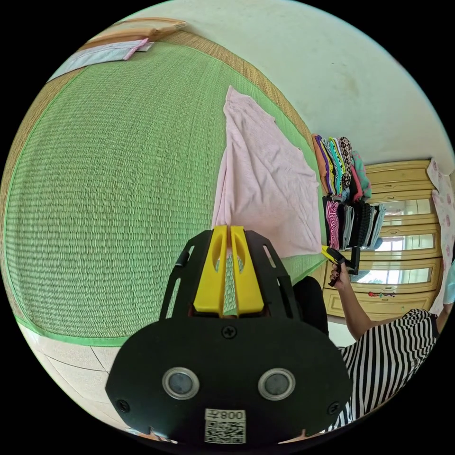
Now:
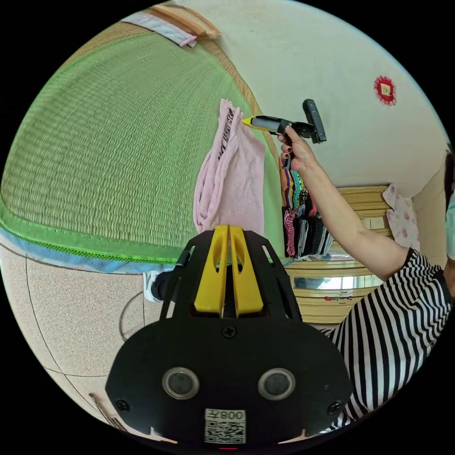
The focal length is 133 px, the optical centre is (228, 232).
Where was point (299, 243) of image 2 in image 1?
[344, 234]
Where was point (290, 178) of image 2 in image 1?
[329, 161]
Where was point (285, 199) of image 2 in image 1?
[325, 186]
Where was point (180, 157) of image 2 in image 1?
[148, 233]
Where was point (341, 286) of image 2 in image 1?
[386, 281]
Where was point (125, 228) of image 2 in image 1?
[120, 328]
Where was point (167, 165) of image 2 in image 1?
[135, 255]
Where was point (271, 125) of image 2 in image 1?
moved
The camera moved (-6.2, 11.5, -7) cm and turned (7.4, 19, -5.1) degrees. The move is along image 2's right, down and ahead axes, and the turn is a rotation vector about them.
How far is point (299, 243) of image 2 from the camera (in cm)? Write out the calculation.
Same point in image 1: (344, 234)
Lens distortion: too large to triangulate
Depth: about 120.8 cm
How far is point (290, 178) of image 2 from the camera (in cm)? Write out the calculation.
Same point in image 1: (329, 161)
Lens distortion: too large to triangulate
Depth: about 96.6 cm
